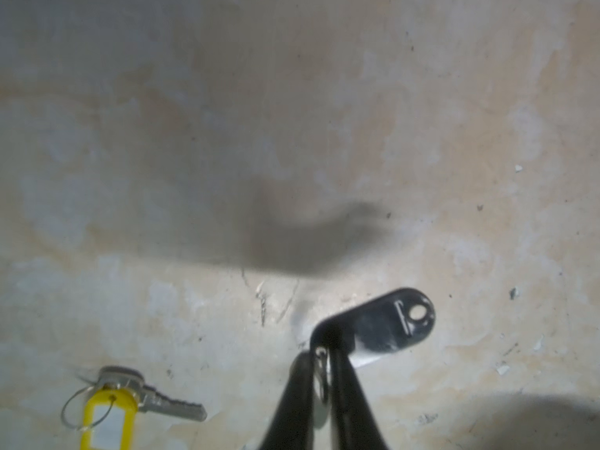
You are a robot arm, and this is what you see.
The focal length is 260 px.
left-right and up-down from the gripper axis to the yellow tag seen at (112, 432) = left: 0.109m, down: 0.062m
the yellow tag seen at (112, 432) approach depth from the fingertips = 0.009m
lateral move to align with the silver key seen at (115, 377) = left: 0.101m
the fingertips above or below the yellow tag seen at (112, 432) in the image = above
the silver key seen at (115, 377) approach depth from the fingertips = 0.016m
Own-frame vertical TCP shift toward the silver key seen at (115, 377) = down
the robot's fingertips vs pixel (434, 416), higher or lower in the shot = higher
